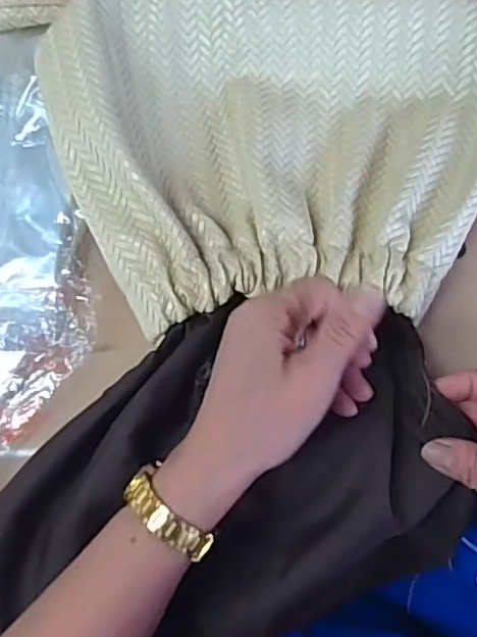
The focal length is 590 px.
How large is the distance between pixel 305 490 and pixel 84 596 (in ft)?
0.398

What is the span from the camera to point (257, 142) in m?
0.378

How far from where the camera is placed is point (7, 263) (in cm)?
39.6

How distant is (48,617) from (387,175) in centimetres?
31.4

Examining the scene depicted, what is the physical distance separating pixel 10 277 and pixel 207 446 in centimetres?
18.6

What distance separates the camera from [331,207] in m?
0.370

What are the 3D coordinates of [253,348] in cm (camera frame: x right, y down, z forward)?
(0.8, 1.4, 30.0)

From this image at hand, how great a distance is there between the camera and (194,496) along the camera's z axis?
11.52 inches

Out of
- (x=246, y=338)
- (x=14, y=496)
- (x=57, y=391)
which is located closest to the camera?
(x=246, y=338)

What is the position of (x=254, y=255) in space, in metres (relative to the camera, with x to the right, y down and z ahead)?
(0.010, -0.040, 0.358)

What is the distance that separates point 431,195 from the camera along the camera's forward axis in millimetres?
369

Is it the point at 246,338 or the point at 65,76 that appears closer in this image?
the point at 246,338

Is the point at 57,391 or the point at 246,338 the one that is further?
the point at 57,391

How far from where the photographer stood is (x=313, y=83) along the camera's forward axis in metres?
0.401

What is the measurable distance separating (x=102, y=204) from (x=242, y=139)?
0.100 metres

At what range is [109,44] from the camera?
372 mm

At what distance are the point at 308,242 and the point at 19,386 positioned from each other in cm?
19.7

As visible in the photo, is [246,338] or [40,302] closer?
[246,338]

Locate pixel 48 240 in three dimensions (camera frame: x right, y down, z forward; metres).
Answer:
(-0.125, -0.054, 0.396)

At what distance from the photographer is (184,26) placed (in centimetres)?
38.7

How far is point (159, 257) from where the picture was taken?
1.160 feet

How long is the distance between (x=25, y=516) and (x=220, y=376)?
13.4 centimetres

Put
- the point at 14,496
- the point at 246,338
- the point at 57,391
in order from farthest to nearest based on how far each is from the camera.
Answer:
the point at 57,391, the point at 14,496, the point at 246,338
